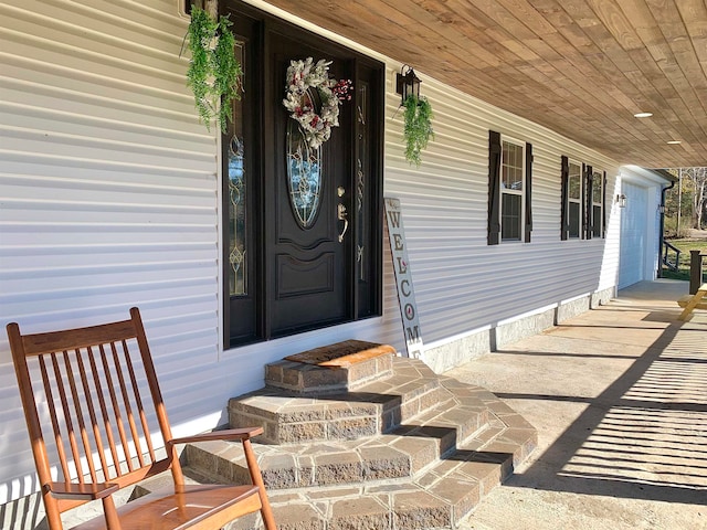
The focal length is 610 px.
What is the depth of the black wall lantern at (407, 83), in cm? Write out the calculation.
Endpoints: (404, 65), (404, 105)
Actual size: about 33.0 cm
Size in the image = 105 - 65 = 40 px
Depth = focal length * actual size / size in the image = 610 * 33.0 / 40 = 503.2 cm
